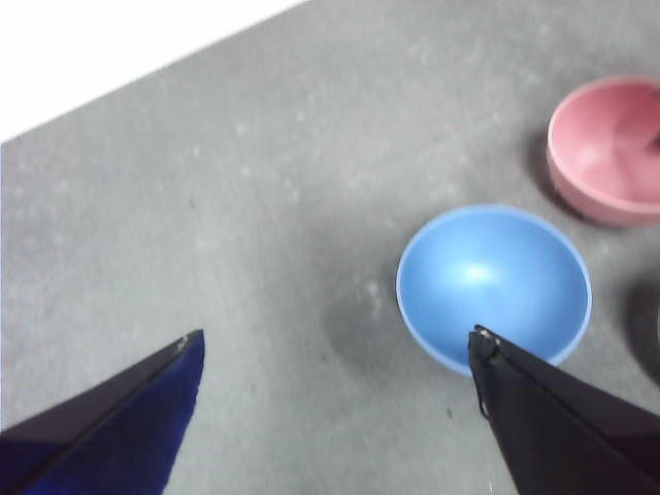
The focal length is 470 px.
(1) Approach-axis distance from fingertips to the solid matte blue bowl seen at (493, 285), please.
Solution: 0.291 metres
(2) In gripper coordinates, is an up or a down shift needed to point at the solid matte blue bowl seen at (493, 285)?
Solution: down
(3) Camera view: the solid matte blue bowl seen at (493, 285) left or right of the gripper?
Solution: right
